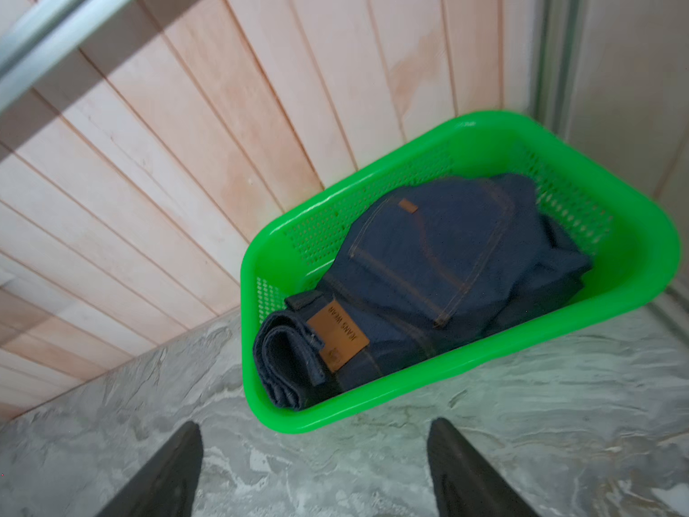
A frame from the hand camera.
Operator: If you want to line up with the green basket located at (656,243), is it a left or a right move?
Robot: right
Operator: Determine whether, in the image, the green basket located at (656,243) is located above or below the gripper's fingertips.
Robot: above
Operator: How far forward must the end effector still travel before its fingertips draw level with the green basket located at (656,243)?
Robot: approximately 13.5 centimeters
